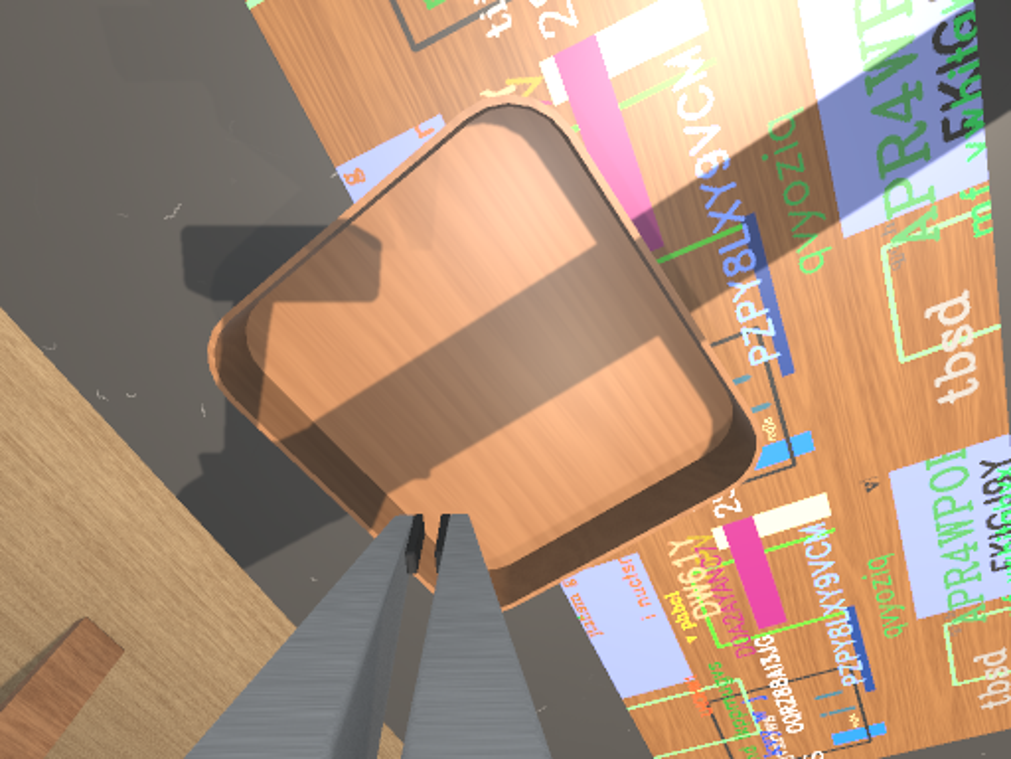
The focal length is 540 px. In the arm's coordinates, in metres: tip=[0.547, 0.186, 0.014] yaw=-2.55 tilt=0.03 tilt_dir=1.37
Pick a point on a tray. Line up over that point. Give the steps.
Tray: pixel (492, 358)
Where the gripper would land: (467, 366)
Error right in the image: about 0.011 m
Error up in the image: about 0.004 m
Image right, in the arm's axes = (cos(yaw), sin(yaw)) = (cos(-2.55), sin(-2.55)) = (-0.830, -0.558)
Image up, in the arm's axes = (-sin(yaw), cos(yaw)) = (0.558, -0.830)
Move = error right * image right + error up * image up = 0.011 * (-0.830, -0.558) + 0.004 * (0.558, -0.830) = (-0.007, -0.009) m
Target = tip + move = (0.547, 0.186) + (-0.007, -0.009) = (0.540, 0.177) m
Distance to move = sqrt((-0.007)^2 + (-0.009)^2) = 0.011 m
Already lined up (within 0.02 m)? 0.011 < 0.02, so yes
